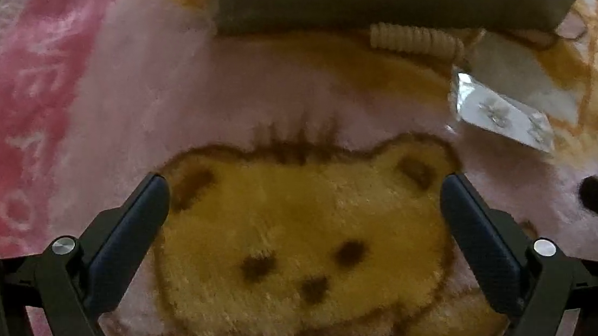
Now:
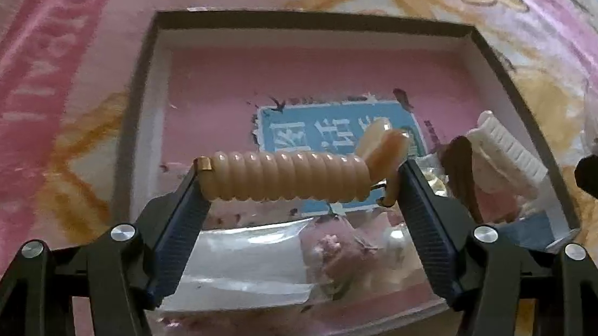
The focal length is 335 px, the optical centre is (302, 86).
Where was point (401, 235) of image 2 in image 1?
out of view
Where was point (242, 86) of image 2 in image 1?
out of view
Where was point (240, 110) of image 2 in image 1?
out of view
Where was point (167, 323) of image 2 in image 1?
out of view
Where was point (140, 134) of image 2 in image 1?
out of view
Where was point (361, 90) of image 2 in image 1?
out of view
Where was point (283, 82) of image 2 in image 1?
out of view
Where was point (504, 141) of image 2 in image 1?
out of view
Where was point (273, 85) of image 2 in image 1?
out of view
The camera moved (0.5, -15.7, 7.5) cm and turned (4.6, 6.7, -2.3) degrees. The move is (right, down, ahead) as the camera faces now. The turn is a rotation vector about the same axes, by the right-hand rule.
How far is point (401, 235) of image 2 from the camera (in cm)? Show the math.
In image 1: out of view, so can't triangulate
Depth by eye ≈ 15.3 cm
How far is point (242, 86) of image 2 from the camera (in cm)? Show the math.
In image 1: out of view, so can't triangulate
Depth by eye ≈ 25.0 cm
